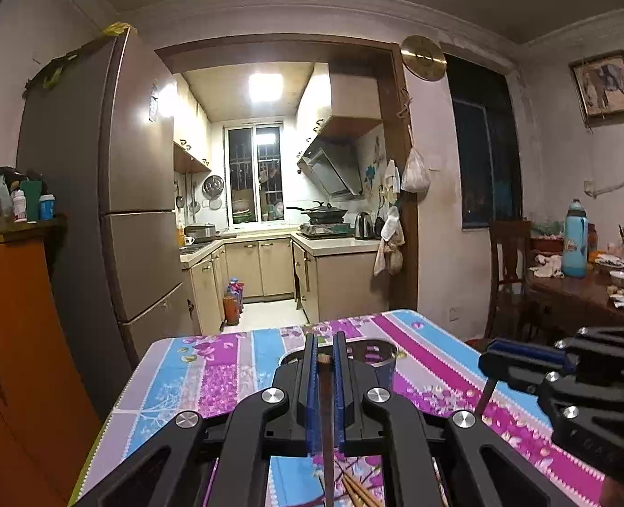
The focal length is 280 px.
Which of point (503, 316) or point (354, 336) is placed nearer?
point (354, 336)

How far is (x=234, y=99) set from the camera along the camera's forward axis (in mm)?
2657

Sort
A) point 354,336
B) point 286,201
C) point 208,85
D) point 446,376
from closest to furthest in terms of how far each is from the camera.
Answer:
point 446,376, point 354,336, point 208,85, point 286,201

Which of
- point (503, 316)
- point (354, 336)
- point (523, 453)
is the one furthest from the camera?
point (503, 316)

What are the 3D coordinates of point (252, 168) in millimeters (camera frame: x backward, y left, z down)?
(-3572, 800, -1136)

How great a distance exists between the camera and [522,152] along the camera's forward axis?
1.762 metres

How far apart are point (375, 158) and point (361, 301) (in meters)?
1.070

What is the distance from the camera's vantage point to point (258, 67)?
2.035 metres

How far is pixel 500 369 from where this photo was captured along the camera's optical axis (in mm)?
122

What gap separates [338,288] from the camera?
6.037 ft

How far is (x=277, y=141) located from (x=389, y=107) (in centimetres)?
228.8

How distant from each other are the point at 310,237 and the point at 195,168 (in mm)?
1689

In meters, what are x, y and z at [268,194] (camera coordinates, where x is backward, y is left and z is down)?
(-3.689, 0.585, -0.795)

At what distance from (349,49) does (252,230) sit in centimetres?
249.0

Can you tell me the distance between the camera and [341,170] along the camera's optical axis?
234.7 centimetres

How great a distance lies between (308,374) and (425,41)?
6.876 ft

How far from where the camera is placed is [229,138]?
11.270 ft

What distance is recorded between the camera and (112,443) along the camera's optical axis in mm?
288

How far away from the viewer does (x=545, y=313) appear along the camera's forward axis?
94.7cm

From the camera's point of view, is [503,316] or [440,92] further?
[503,316]

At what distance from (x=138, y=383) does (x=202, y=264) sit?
159.1 centimetres

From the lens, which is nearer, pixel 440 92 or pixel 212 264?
pixel 440 92

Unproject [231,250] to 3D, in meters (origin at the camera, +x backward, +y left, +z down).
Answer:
(-3.122, 0.918, -0.036)
